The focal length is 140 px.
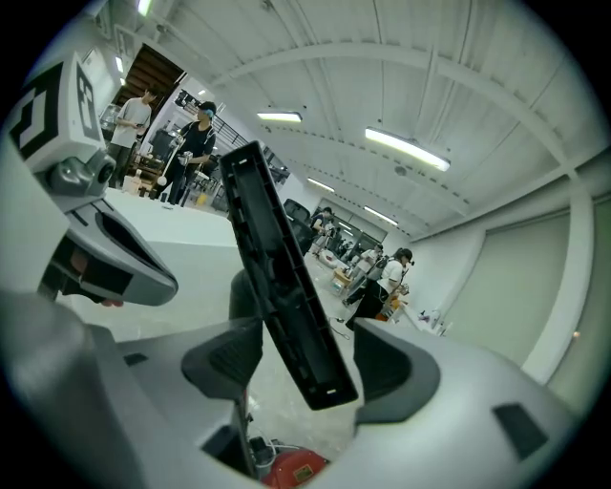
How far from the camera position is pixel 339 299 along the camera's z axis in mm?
2969

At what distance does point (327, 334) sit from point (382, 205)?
4.899 meters

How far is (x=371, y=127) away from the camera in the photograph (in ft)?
4.961

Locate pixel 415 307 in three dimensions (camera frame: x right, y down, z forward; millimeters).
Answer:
(2145, 1202, 2317)

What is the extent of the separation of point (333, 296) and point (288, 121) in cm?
416.9

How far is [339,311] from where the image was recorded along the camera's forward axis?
7.945 feet

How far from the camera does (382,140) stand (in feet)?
5.196

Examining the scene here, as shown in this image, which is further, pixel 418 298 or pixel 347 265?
pixel 347 265

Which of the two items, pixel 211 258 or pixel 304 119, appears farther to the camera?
pixel 304 119

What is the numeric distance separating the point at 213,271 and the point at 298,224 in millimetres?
862

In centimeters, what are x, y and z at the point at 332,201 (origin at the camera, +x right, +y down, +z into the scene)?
(87.6, -146.9, 467.5)

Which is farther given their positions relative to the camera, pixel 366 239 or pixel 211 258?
pixel 366 239

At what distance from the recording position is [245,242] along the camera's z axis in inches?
4.16

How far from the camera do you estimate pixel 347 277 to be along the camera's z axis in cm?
335.1

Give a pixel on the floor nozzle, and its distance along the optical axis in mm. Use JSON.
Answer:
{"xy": [283, 286], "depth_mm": 102}

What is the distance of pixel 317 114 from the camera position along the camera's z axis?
2131 millimetres

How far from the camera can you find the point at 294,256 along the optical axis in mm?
104

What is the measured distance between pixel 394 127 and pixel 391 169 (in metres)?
0.964
